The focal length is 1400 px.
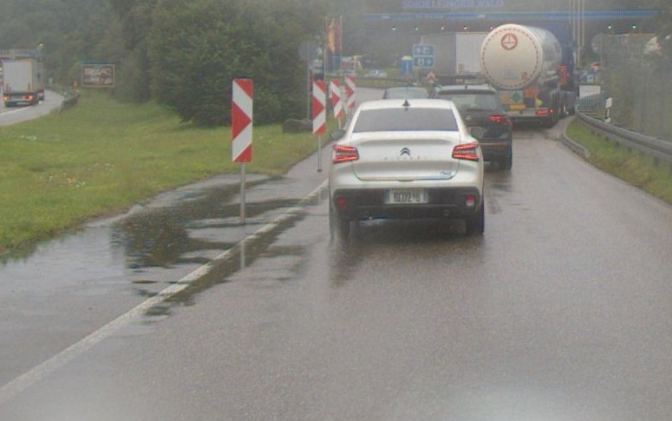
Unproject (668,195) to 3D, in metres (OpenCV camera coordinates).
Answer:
(5.06, -0.20, 21.00)

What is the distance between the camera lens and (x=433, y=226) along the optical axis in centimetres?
1493

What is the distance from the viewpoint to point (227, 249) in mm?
17792

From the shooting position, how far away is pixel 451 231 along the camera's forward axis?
1491 cm

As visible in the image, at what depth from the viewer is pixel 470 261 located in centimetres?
1484

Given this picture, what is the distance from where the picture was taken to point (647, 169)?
84.5ft

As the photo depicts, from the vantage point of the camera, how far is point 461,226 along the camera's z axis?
15.0 metres

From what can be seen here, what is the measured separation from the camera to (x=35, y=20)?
7.89 meters

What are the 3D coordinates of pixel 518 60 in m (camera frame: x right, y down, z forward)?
(5.85, -4.60, 44.73)

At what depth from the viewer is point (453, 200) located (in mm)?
14903

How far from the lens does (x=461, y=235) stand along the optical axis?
1505 centimetres
